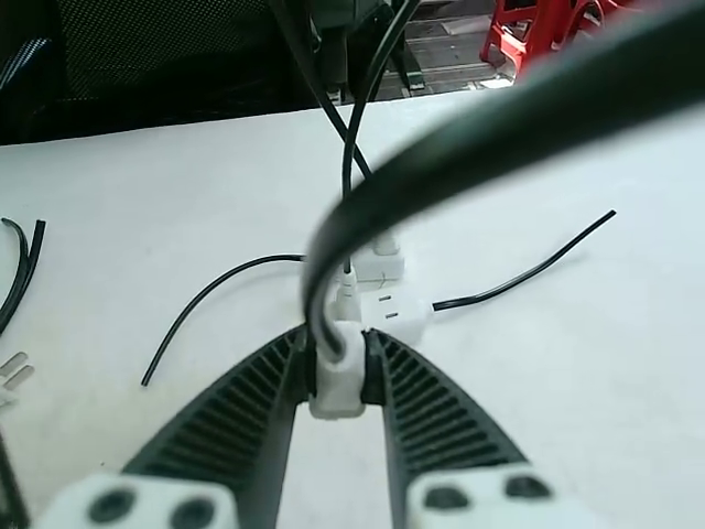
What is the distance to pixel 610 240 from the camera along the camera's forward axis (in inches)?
12.27

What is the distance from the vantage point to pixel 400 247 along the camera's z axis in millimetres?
299

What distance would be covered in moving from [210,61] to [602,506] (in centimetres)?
51.3

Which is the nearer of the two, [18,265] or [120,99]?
[18,265]

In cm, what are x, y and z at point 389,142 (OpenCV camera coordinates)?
(3.3, -8.9, 38.5)

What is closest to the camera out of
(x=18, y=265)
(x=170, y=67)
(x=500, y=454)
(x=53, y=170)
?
(x=500, y=454)

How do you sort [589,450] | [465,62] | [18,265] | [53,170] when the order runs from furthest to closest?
[465,62] → [53,170] → [18,265] → [589,450]

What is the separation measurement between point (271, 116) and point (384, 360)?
33.6 centimetres

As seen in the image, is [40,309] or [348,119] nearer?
[40,309]

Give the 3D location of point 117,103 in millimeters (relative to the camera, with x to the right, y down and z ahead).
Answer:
(-242, -164, 531)

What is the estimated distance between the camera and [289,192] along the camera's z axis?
355 millimetres

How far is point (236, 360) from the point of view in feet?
0.902

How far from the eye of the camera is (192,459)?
0.273ft

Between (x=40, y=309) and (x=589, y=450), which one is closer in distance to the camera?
(x=589, y=450)

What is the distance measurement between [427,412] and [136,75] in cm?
52.7

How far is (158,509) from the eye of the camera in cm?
7.0

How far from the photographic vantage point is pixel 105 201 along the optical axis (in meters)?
0.362

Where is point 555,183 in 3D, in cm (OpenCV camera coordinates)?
(14.4, -5.1, 34.6)

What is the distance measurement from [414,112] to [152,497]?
0.378 metres

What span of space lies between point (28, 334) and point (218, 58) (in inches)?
13.89

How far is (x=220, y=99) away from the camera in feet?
1.862

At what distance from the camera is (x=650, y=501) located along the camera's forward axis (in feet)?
0.717

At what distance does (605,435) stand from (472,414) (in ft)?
0.597
